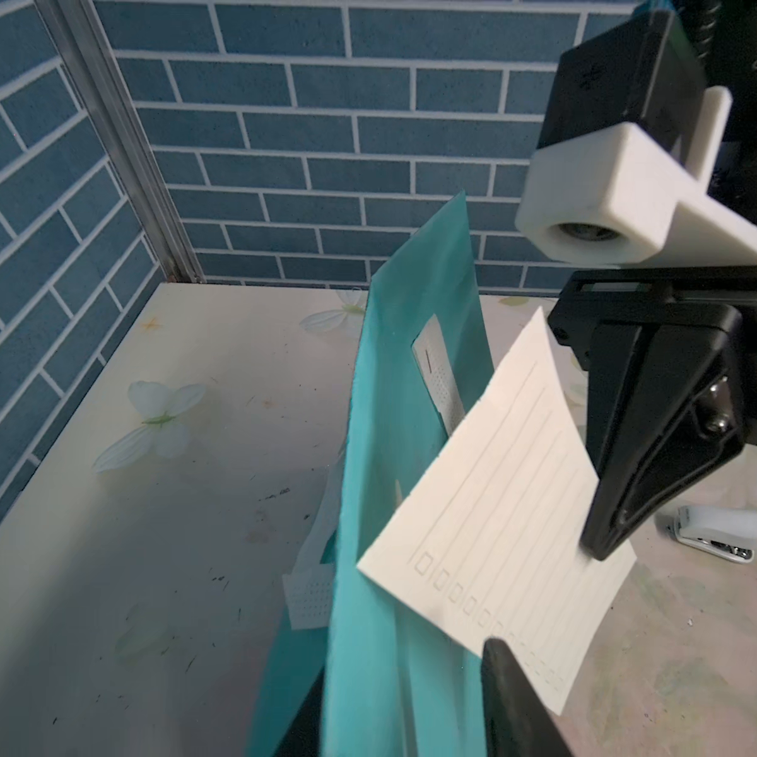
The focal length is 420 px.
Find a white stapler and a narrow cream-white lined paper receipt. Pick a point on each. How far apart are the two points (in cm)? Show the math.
White stapler: at (725, 532), depth ≈ 32.9 cm
Narrow cream-white lined paper receipt: at (477, 556), depth ≈ 11.8 cm
Offset in the image plane ≈ 22.8 cm
Depth offset = 32.9 − 11.8 = 21.1 cm
Total distance = √(offset in the image plane² + depth offset²) = √(22.8² + 21.1²) = 31.1 cm
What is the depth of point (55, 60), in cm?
39.9
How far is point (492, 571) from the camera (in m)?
0.12
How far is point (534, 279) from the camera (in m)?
0.59
